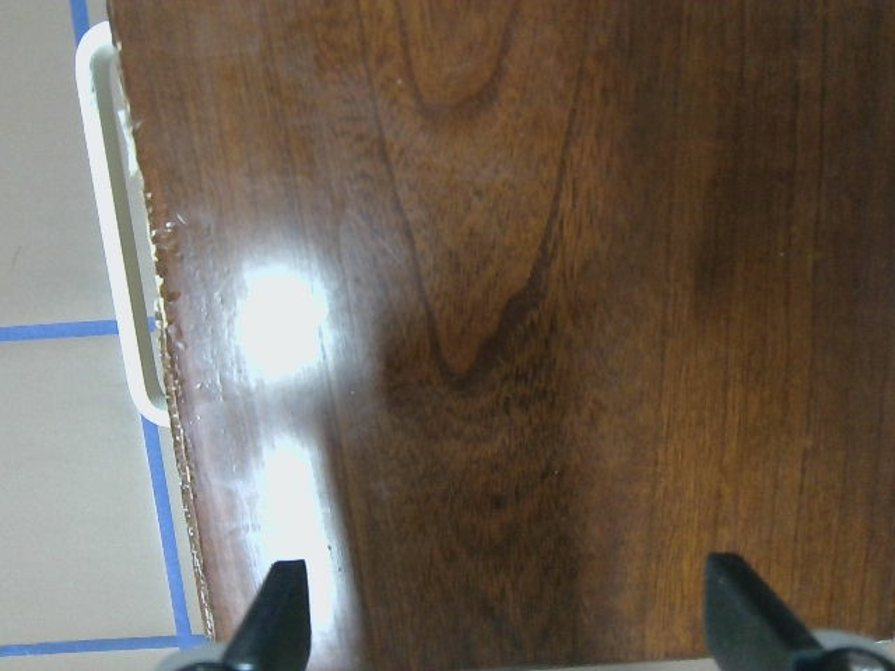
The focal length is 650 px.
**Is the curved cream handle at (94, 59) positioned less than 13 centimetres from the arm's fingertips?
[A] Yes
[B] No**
B

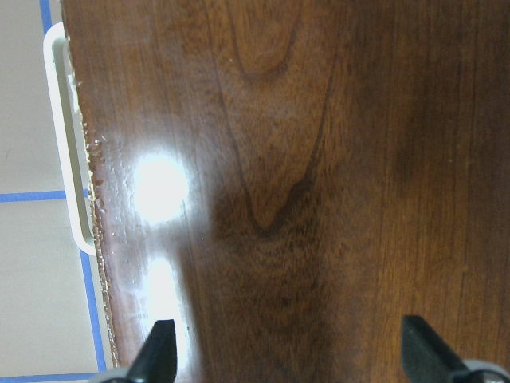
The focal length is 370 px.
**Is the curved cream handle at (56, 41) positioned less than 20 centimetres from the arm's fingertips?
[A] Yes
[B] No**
B

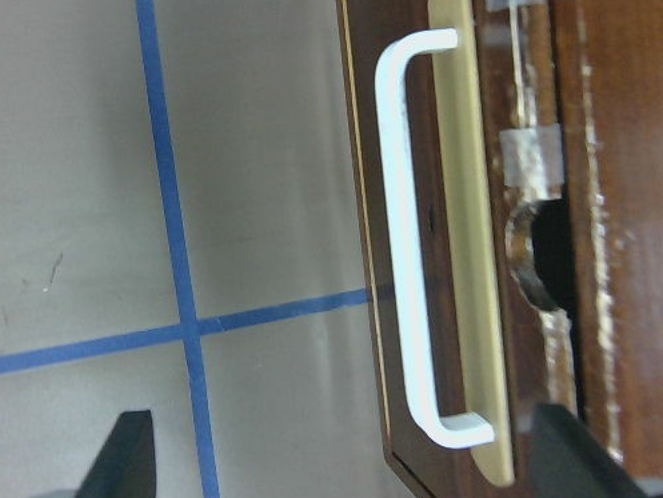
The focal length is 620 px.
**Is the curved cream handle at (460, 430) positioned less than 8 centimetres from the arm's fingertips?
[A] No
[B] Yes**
A

